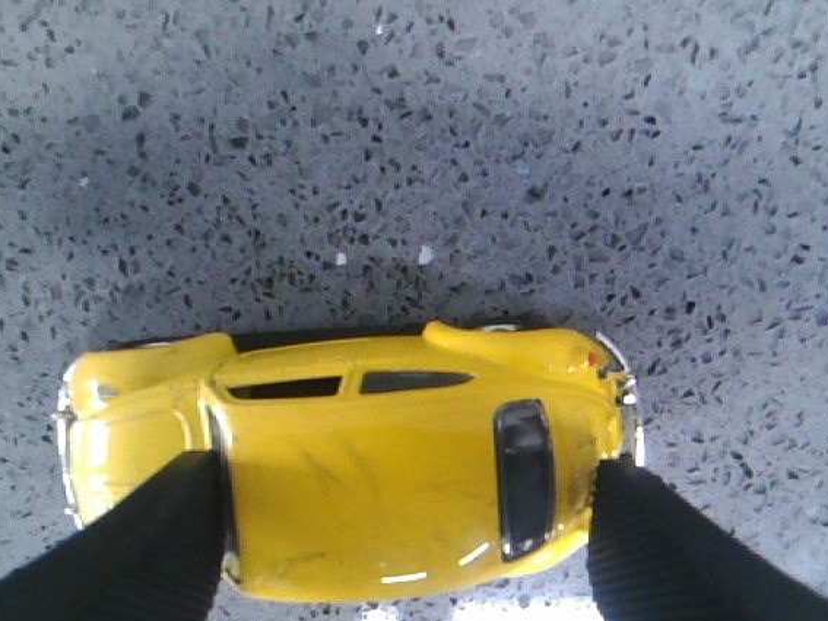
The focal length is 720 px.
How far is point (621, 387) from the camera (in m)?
0.126
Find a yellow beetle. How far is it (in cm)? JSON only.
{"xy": [406, 463], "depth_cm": 11.0}
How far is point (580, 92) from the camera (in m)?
0.140
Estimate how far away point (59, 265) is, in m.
0.151
